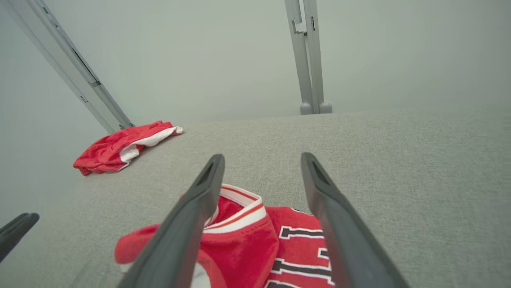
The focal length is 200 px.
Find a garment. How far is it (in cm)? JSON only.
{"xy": [109, 155], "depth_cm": 45.3}
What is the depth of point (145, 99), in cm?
96.5
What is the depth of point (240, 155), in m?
0.354
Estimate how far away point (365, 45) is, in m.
0.529
